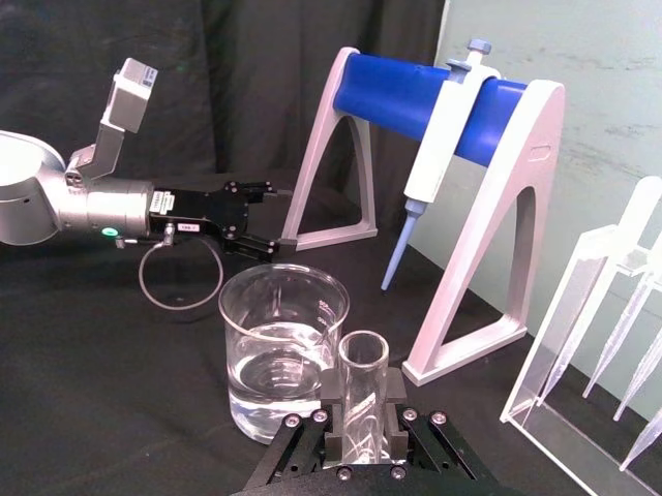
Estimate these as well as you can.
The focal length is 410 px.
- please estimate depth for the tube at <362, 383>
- ~0.135m.
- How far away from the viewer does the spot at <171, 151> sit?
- ~0.806m.
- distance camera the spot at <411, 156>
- ~1.006m.
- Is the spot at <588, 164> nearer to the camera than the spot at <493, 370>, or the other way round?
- The spot at <493, 370>.
